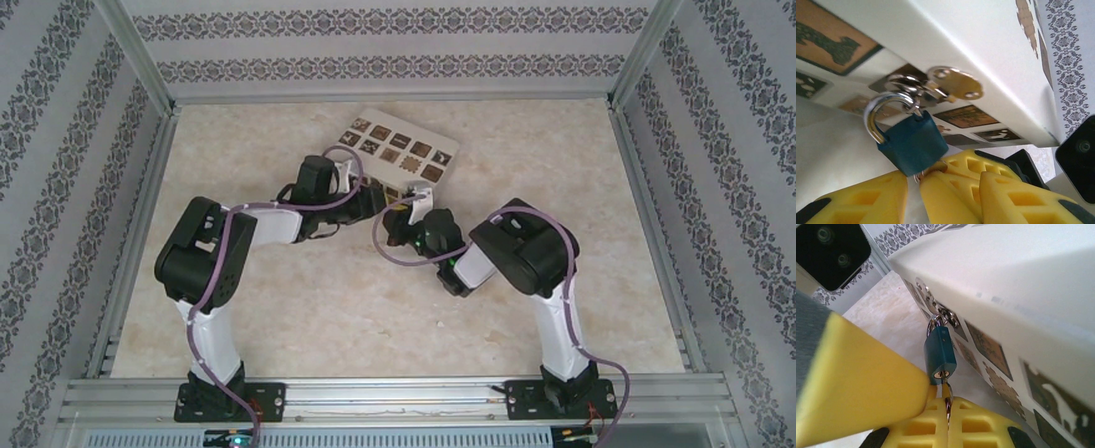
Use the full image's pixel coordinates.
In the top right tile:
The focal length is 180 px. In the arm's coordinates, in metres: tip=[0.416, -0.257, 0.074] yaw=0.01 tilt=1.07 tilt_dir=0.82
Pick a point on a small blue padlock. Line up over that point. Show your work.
Small blue padlock: at (913, 142)
Going straight down, the gripper lands at: (944, 180)
Gap right in the image ~ -0.028 m
Gap up in the image ~ 0.017 m
Image right, in the arm's axes = (cos(yaw), sin(yaw)) = (cos(0.01), sin(0.01)) = (1.000, 0.010)
Image up, in the arm's axes = (-sin(yaw), cos(yaw)) = (-0.010, 1.000)
Move = gap right * image right + gap up * image up = -0.028 * (1.000, 0.010) + 0.017 * (-0.010, 1.000) = (-0.028, 0.017) m
Target = tip + move = (0.416, -0.257) + (-0.028, 0.017) = (0.388, -0.240) m
Distance to move = sqrt((-0.028)**2 + 0.017**2) = 0.033 m
Lined up before moving (within 0.02 m)? 0.033 >= 0.02, so no
